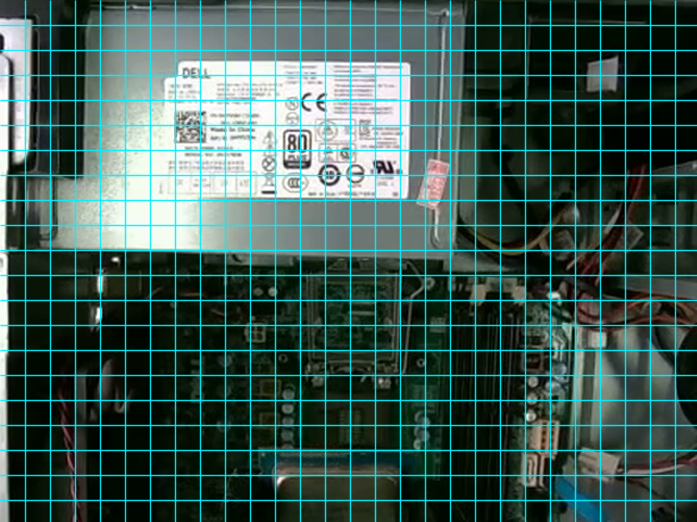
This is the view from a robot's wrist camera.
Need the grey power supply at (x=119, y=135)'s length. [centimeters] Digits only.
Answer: 12.0
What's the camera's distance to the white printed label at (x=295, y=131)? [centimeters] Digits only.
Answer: 20.7
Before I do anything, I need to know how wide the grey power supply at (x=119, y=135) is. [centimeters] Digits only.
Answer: 7.7
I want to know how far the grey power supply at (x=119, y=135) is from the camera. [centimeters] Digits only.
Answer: 20.8
